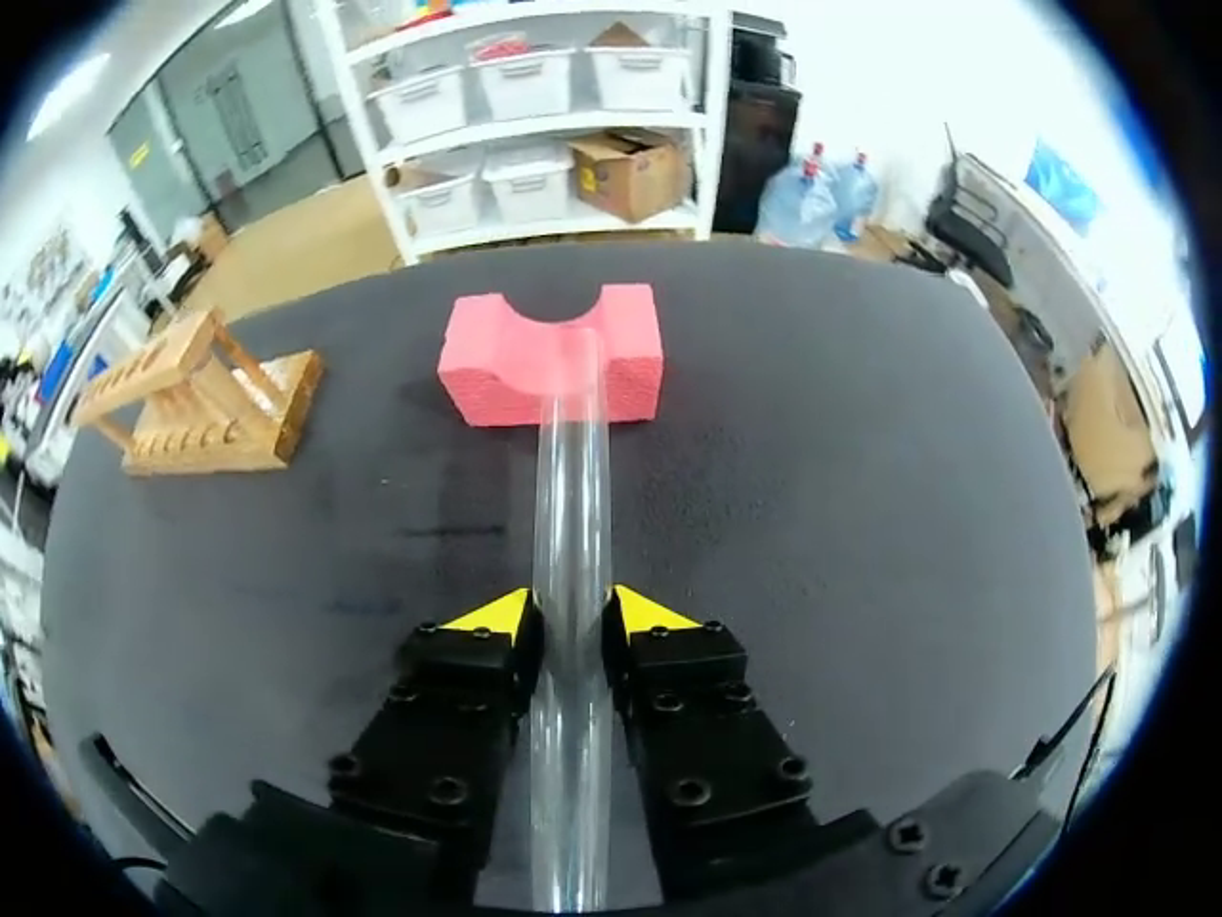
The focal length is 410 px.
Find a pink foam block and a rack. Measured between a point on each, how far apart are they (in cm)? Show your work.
Pink foam block: at (499, 371), depth ≈ 14.3 cm
Rack: at (701, 115), depth ≈ 90.4 cm
Gap across the image ≈ 107.4 cm
Depth gap = 90.4 - 14.3 = 76.1 cm
Straight-line distance = √(gap across the image² + depth gap²) = √(107.4² + 76.1²) = 131.6 cm
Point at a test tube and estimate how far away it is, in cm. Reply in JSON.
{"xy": [569, 711], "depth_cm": 9.0}
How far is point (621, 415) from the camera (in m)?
0.163
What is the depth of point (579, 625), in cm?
10.0
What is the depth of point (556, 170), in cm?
110.0
